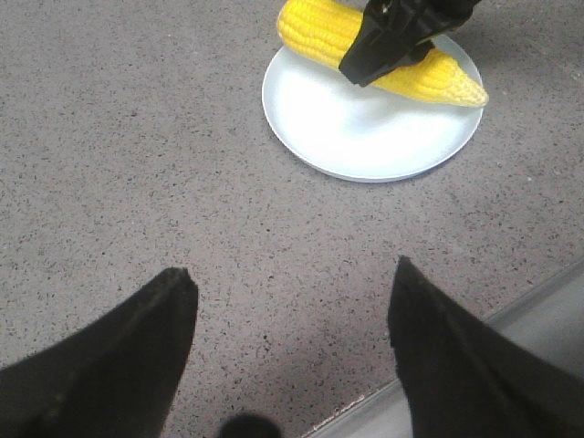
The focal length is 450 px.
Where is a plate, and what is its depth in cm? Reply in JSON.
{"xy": [370, 134], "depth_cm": 37.2}
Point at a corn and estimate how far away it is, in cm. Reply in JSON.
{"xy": [319, 29], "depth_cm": 36.0}
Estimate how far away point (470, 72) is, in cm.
38.0
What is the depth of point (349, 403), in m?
0.28
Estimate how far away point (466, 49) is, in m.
0.42
